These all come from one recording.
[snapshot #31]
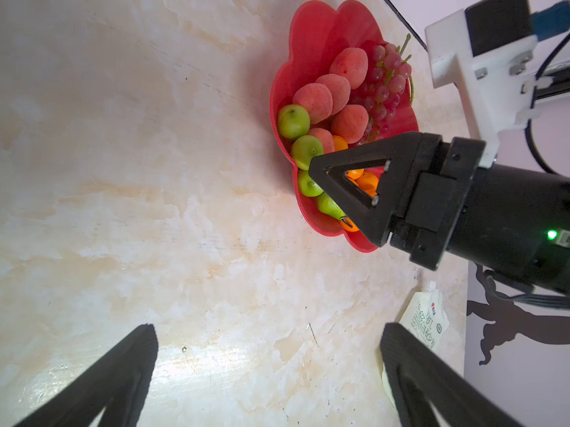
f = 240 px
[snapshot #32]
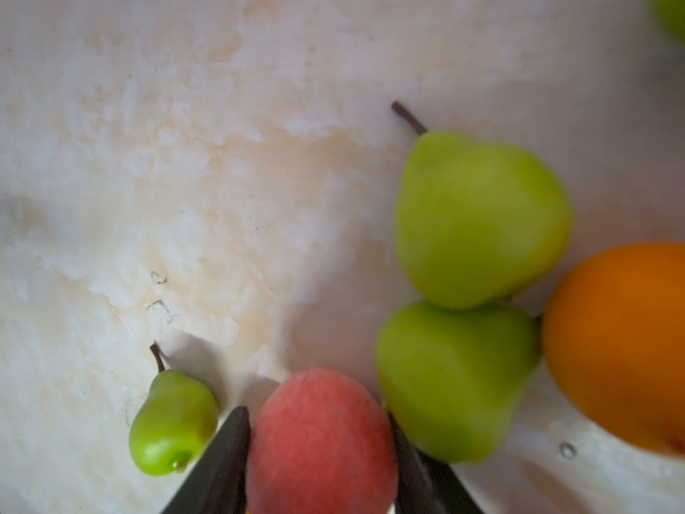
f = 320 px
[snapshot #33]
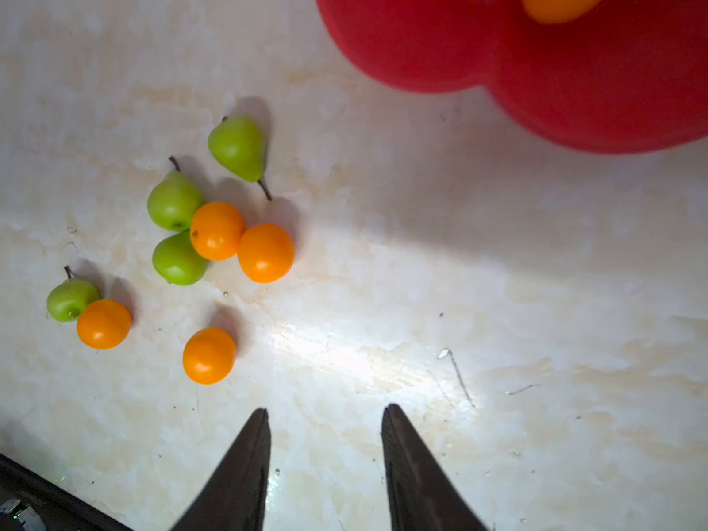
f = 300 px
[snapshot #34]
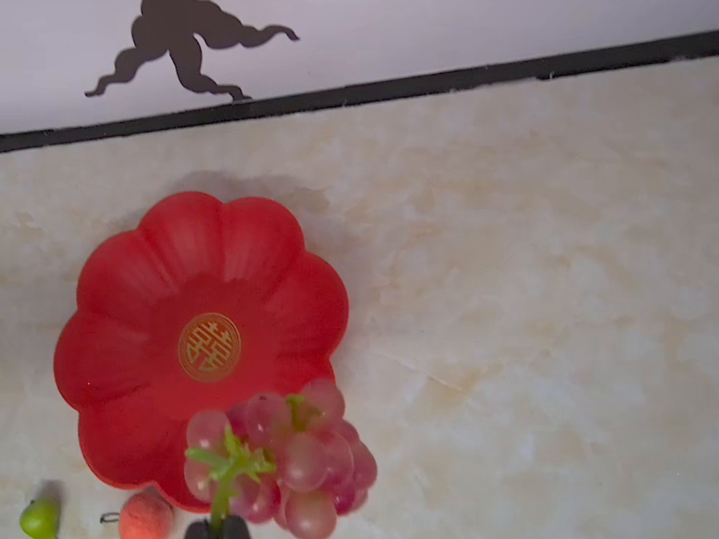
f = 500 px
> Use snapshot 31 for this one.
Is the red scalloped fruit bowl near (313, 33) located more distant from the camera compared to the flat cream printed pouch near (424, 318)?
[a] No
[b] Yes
a
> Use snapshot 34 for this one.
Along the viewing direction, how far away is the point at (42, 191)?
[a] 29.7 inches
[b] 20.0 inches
b
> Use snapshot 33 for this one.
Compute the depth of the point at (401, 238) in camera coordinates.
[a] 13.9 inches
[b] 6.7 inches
b
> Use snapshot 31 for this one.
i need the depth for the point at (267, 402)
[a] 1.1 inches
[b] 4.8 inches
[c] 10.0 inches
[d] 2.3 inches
c
